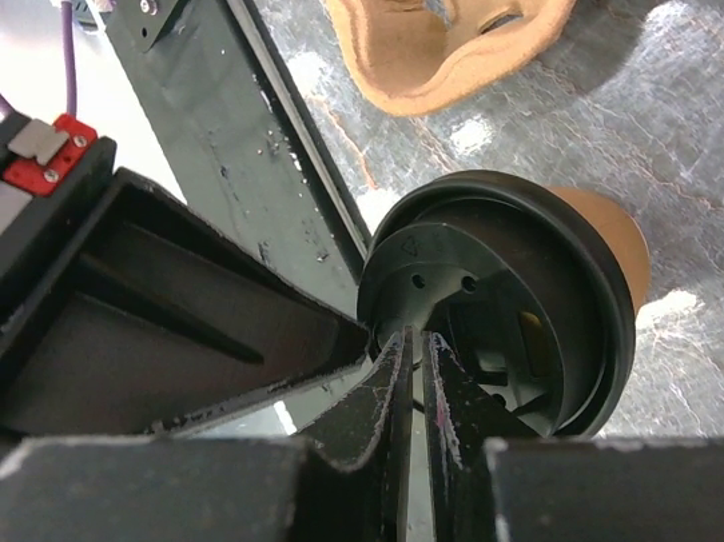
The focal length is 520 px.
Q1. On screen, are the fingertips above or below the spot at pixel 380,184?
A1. below

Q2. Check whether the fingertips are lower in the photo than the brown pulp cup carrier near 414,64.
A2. yes

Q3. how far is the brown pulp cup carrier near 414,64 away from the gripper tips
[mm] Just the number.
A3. 133

